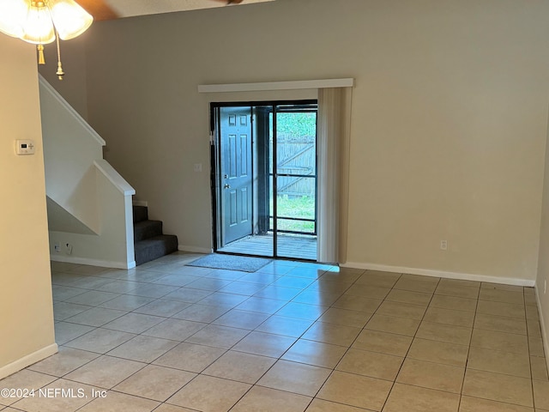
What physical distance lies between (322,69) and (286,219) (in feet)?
6.12

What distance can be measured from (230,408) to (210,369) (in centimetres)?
51

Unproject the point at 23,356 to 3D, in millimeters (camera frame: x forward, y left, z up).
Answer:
(3324, 1681, -1009)

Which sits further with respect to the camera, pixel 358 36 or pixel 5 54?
pixel 358 36

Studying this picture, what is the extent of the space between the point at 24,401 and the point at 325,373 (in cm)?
182

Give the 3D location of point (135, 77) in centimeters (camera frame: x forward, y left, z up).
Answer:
(662, 185, 171)

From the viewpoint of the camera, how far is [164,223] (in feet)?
22.2

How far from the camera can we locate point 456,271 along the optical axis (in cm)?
535

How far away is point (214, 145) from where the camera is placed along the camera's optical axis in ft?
20.8

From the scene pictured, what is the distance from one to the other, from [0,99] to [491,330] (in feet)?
12.8

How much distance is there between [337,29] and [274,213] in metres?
2.29

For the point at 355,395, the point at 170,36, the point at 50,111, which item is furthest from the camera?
the point at 170,36

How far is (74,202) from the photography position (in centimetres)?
562

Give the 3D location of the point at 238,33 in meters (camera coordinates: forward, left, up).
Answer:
(5.98, 0.43, 2.08)

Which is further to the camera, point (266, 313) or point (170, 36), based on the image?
point (170, 36)

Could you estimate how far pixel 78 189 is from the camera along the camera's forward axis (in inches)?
223

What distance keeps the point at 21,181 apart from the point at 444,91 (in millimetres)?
4049

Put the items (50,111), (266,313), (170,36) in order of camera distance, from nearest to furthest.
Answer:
1. (266,313)
2. (50,111)
3. (170,36)

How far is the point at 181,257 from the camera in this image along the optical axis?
6.38 meters

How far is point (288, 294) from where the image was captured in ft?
15.9

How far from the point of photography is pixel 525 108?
16.0ft

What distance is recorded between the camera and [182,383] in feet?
10.1

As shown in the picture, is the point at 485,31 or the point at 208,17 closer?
the point at 485,31
